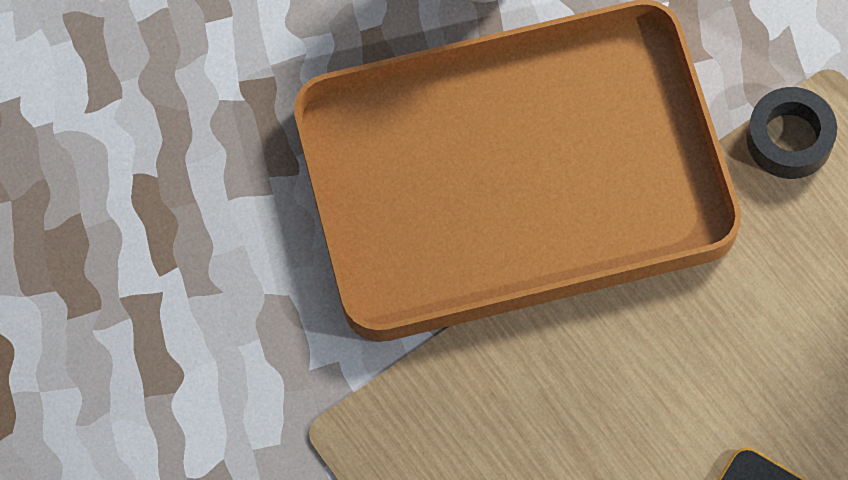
**Question:** Can you measure the tray at (515, 169) to the point at (551, 182)? Use m.
**Answer:** 0.02 m

**Question:** camera to the tray at (515, 169) distance pls
Use m.
**Answer:** 1.39 m

**Question:** Range to the point at (452, 18)? Use m.
**Answer:** 1.43 m

**Question:** So how far is the point at (229, 376) from the point at (130, 185)? Use m.
**Answer:** 0.14 m

